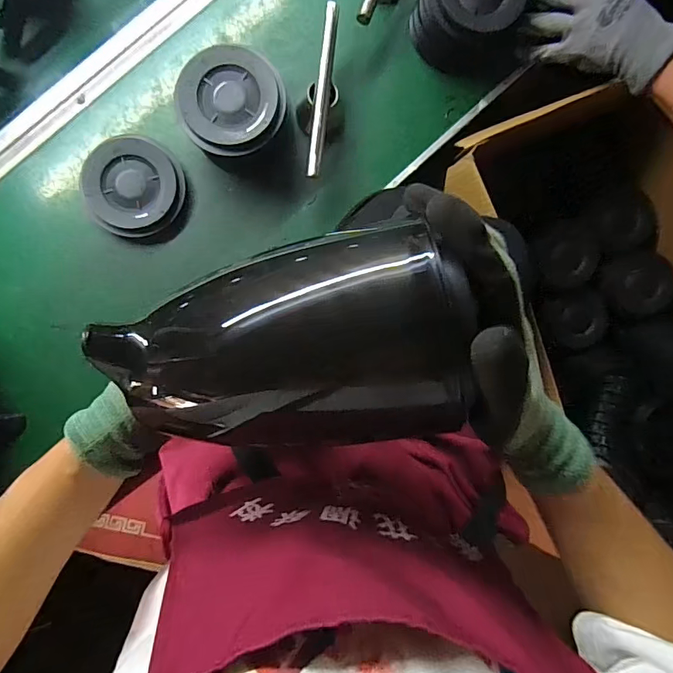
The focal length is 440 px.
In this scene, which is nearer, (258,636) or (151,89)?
(258,636)

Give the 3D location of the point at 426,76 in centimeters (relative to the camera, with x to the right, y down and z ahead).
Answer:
(12.3, -35.5, 58.7)

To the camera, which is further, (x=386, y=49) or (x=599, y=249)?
(x=599, y=249)

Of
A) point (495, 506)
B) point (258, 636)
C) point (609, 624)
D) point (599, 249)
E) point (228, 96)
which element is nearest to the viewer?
point (258, 636)

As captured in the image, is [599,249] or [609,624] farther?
[599,249]

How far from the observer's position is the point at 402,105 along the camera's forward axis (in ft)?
1.926

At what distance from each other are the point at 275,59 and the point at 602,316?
0.701 meters

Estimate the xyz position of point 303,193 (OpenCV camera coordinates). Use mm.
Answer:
(-44, -190, 574)

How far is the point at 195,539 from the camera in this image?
1.006 feet

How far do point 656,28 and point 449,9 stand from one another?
0.246 m

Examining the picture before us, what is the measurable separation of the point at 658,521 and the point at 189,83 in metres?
0.879

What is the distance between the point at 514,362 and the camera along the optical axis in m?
0.208

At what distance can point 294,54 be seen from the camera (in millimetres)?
556

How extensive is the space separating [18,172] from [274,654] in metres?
0.604

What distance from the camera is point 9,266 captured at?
53.5 centimetres

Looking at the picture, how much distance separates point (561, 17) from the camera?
0.531 metres

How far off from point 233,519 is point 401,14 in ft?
2.086

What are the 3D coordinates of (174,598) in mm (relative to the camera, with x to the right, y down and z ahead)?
(-89, 143, 248)

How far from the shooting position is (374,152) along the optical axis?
58.3 centimetres

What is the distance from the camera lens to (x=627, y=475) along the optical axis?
0.710m

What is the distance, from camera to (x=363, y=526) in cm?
30.0

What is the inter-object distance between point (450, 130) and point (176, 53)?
0.372 meters

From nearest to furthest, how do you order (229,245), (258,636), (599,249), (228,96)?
(258,636) < (228,96) < (229,245) < (599,249)
